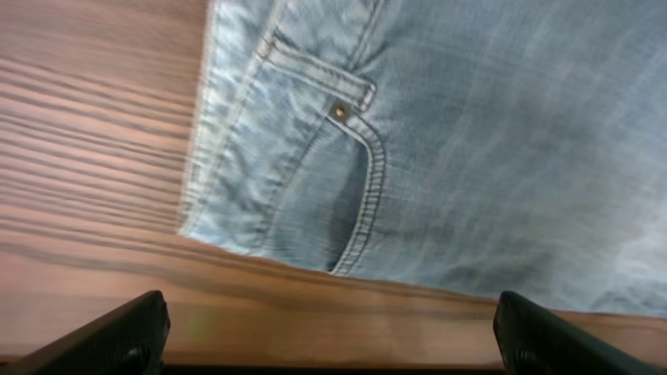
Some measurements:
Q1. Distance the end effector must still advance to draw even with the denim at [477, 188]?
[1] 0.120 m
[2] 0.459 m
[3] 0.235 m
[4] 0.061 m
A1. 1

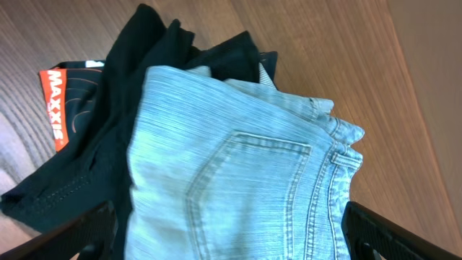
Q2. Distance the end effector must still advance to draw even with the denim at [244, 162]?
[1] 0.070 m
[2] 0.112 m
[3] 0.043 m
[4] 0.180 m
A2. 2

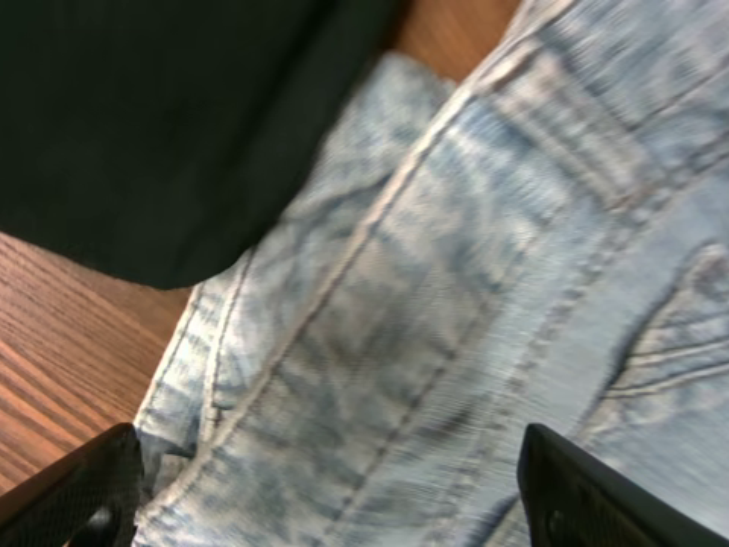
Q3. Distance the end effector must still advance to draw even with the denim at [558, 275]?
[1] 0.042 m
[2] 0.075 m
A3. 2

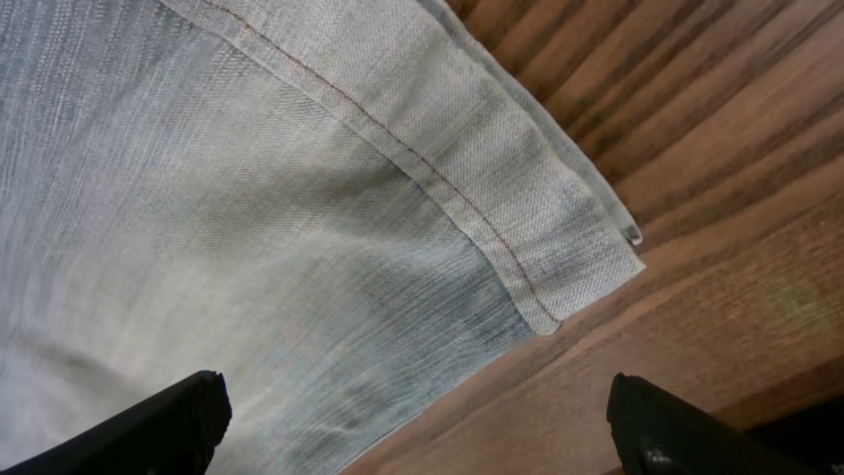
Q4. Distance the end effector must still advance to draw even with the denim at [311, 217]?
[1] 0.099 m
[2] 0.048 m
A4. 2

